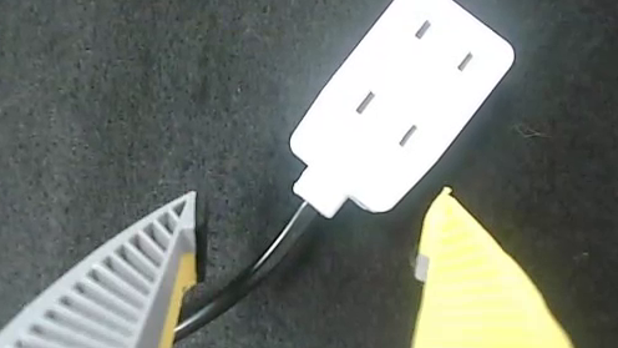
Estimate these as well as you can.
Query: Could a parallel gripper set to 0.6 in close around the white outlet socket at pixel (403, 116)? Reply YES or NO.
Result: NO
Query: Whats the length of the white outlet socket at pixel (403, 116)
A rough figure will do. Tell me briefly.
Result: Approximately 2 in.
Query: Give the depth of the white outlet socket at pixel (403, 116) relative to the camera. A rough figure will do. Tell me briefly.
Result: About 5 in from the camera.
